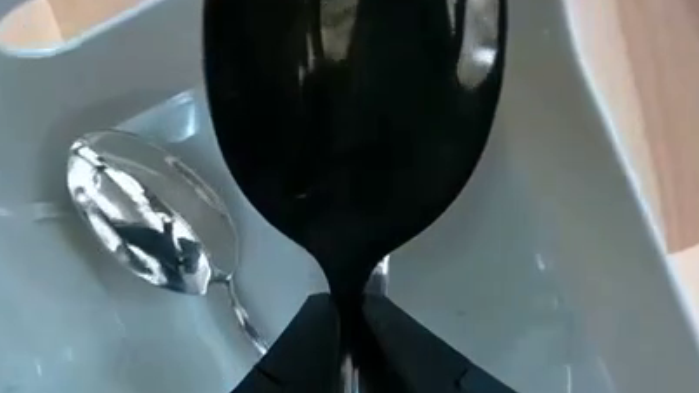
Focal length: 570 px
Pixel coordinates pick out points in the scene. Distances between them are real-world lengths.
measured distance pixel column 190, row 308 to pixel column 133, row 4:
0.092 m
distance camera to pixel column 553, row 157:
0.152 m
shallower of pixel column 96, row 70 and pixel column 404, row 233:
Pixel column 404, row 233
